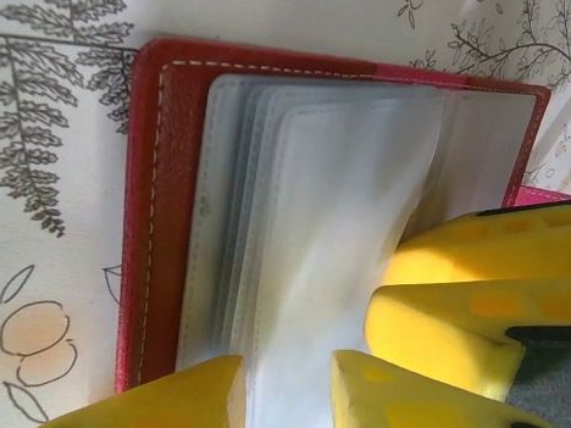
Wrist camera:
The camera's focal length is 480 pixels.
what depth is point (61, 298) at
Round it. I'd say 8 cm.
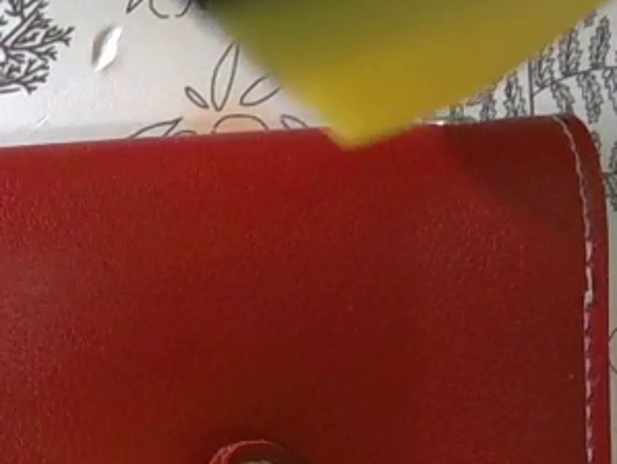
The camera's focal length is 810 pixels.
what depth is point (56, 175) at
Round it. I'd say 10 cm.
